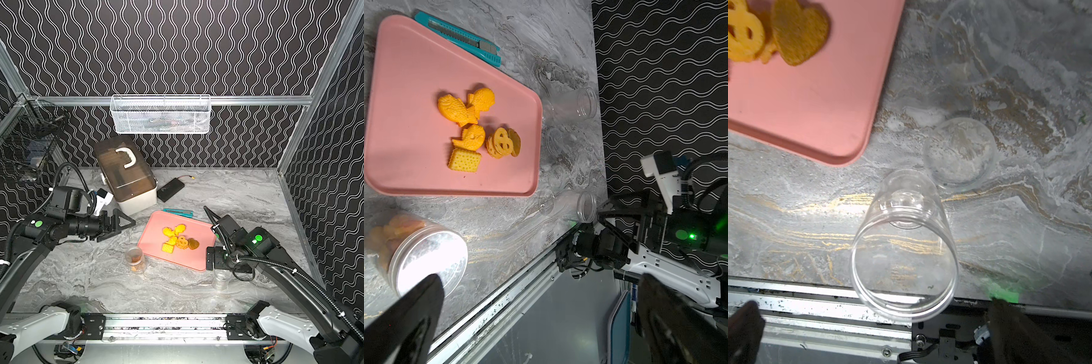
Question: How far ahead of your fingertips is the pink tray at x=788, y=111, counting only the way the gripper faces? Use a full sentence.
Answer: The gripper's remaining advance to be level with the pink tray at x=788, y=111 is 7.1 inches.

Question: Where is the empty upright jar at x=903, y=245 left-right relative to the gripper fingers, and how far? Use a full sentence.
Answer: To be in line with the empty upright jar at x=903, y=245, the fingertips should slide 1.0 inches right.

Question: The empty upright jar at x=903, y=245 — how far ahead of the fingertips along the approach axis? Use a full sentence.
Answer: Counting only the direction the gripper points, the empty upright jar at x=903, y=245 is ahead of the jaw tips by 5.5 inches.

